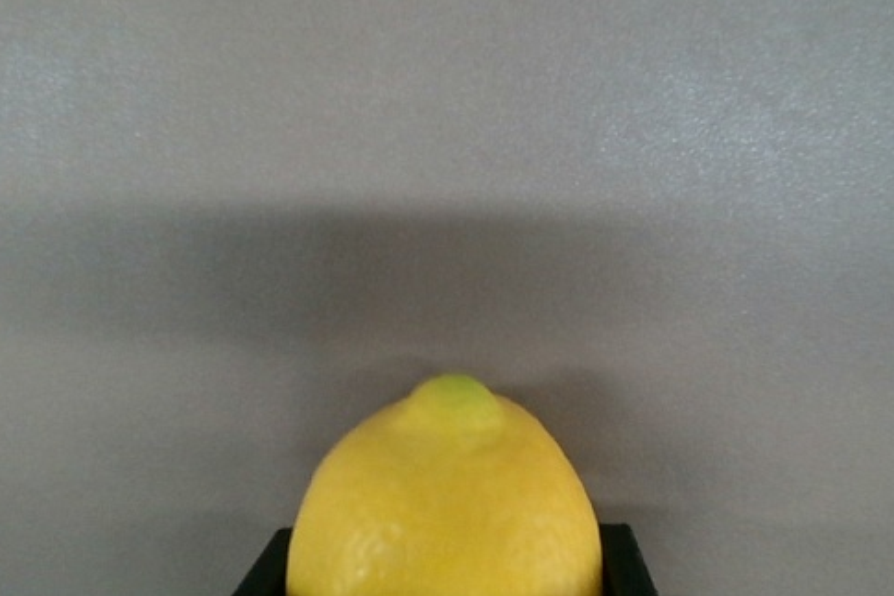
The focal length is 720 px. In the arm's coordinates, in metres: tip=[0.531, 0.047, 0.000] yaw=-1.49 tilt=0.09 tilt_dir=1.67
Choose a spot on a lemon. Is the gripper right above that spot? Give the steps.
Lemon: pixel (445, 561)
Spot straight below the gripper: (453, 556)
Offset right in the picture ≈ 0.005 m
Offset up in the picture ≈ 0.020 m
Picture right, in the arm's axes = (cos(yaw), sin(yaw)) = (cos(-1.49), sin(-1.49)) = (0.081, -0.997)
Picture up, in the arm's axes = (-sin(yaw), cos(yaw)) = (0.997, 0.081)
Move = offset right × picture right + offset up × picture up = 0.005 × (0.081, -0.997) + 0.020 × (0.997, 0.081) = (0.020, -0.003) m
Target = tip + move = (0.531, 0.047) + (0.020, -0.003) = (0.551, 0.044) m
Distance to move = √(0.020² + (-0.003)²) = 0.02022 m
Lined up (within 0.02 m)? 0.02022 ≥ 0.02, so no
